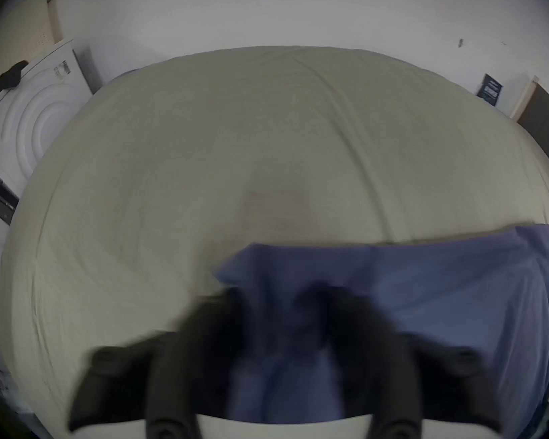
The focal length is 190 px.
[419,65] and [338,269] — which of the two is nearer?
[338,269]

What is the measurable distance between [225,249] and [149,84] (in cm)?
47.1

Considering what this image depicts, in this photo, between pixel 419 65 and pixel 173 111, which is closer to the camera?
pixel 173 111

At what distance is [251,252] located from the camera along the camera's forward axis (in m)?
0.141

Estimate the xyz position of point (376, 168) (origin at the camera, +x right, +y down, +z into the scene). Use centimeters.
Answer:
(9.2, -4.5, 15.3)

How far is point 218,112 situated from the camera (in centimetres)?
20.7

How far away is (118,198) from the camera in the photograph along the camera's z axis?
15.5 centimetres

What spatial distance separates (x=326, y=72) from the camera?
267 millimetres

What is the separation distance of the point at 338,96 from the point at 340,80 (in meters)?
0.068

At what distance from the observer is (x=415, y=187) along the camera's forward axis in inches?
5.57

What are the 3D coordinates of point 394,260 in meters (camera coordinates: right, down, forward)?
(0.098, 0.036, 0.134)

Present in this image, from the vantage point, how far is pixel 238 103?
0.214 m

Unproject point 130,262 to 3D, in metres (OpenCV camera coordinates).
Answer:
(-0.118, 0.037, 0.125)

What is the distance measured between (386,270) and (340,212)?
0.063 metres

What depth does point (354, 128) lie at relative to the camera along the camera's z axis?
0.181 m

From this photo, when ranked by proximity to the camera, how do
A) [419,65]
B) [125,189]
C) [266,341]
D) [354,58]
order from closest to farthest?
1. [266,341]
2. [125,189]
3. [354,58]
4. [419,65]

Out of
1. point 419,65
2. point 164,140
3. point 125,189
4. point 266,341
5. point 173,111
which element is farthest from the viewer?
point 419,65

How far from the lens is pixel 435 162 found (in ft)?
0.511

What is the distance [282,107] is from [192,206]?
157mm

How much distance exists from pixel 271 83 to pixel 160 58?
26.99 inches

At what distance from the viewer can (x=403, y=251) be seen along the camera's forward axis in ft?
0.440

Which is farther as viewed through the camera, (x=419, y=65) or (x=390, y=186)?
(x=419, y=65)

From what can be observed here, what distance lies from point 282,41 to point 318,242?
2.302 feet
